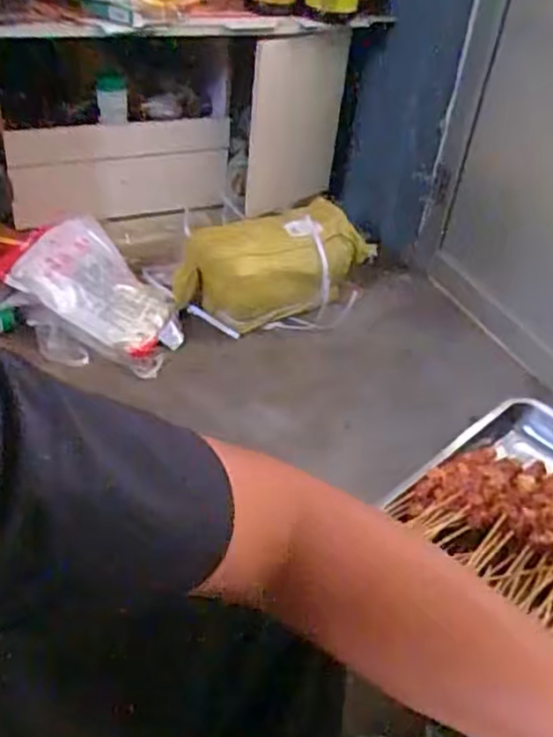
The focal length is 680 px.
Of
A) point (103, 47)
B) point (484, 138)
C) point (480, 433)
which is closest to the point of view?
point (480, 433)

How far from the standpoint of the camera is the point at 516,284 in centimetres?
147.5

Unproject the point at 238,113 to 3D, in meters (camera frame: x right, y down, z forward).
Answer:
(-0.077, -0.514, 1.363)

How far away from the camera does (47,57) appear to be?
3.826 ft

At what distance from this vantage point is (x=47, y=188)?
1.38m

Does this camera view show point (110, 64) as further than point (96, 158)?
No

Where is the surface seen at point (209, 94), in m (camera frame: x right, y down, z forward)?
(-0.128, -0.522, 1.292)

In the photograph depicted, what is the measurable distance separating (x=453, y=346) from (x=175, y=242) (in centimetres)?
59.8

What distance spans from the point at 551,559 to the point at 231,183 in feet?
3.41

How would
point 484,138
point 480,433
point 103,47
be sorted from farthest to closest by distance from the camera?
1. point 484,138
2. point 103,47
3. point 480,433

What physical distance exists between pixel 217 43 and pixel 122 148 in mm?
266

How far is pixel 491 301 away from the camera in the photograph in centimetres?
151.2

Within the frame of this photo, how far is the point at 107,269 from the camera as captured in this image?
1.40 m

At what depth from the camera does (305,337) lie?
1.40m

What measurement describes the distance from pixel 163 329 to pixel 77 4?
57.7 cm

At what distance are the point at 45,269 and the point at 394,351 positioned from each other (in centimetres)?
69.7

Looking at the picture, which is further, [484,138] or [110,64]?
[484,138]

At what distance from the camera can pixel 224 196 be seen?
1.46 m

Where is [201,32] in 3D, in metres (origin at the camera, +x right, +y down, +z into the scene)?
(-0.131, -0.585, 1.175)

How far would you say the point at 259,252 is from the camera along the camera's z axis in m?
1.33

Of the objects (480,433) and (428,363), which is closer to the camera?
(480,433)

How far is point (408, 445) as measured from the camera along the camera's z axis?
1345 mm

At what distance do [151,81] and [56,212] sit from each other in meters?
0.36
